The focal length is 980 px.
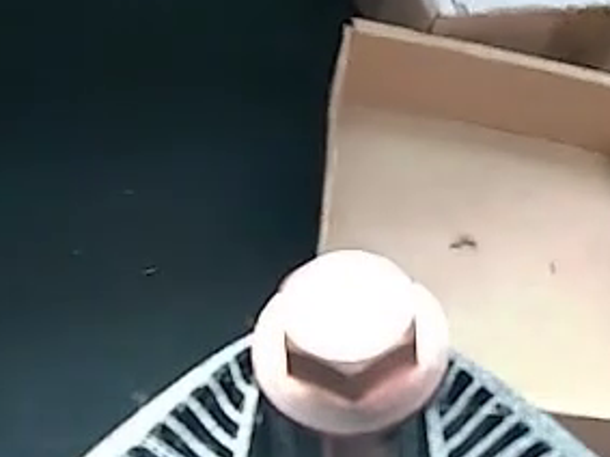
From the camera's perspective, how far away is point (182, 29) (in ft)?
1.35

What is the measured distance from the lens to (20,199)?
13.67 inches

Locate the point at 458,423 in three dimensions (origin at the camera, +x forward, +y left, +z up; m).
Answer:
(0.107, -0.017, -0.021)

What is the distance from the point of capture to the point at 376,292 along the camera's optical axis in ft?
0.36

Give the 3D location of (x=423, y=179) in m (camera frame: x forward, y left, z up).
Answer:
(0.392, -0.048, 0.020)

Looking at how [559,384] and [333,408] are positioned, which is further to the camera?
[559,384]

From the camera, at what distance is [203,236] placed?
0.36m

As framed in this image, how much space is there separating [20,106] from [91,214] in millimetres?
52

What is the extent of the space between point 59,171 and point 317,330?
0.871ft

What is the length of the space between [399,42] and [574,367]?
0.14 meters

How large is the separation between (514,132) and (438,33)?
6.0cm

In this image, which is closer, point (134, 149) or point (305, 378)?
point (305, 378)

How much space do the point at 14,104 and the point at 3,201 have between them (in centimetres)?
4.3

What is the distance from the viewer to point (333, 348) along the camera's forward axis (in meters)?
0.11

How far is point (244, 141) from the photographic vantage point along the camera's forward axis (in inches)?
15.17

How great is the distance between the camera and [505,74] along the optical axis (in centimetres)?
38.9

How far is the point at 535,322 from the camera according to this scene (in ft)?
1.20

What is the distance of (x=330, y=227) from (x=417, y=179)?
45 mm

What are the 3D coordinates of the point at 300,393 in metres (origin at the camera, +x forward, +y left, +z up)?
(0.110, 0.000, -0.018)

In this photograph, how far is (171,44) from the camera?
40.4 cm

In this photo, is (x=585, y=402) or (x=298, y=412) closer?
(x=298, y=412)
